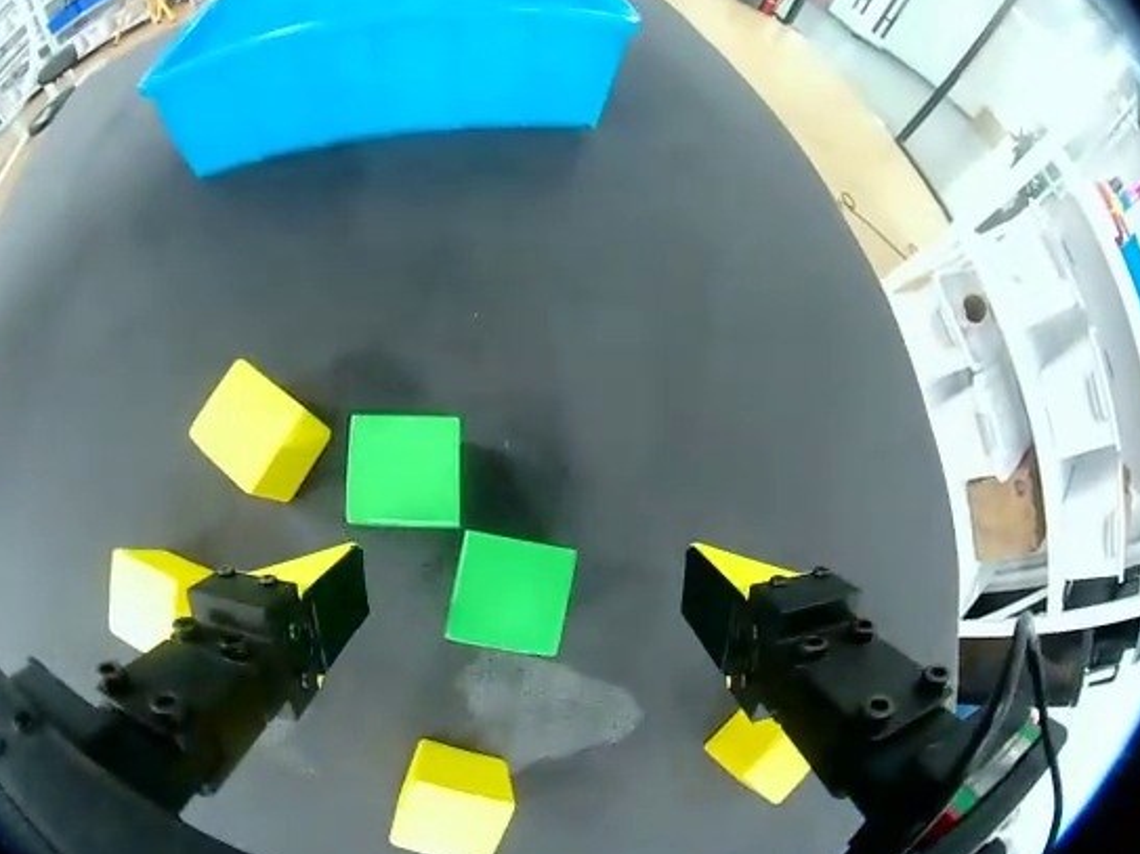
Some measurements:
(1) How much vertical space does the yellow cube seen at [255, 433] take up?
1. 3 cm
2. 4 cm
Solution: 1.
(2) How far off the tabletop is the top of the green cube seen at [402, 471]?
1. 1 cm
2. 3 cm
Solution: 2.
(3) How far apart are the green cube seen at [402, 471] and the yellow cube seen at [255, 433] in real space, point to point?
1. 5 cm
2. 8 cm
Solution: 1.
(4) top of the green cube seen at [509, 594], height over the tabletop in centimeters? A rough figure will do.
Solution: 3 cm
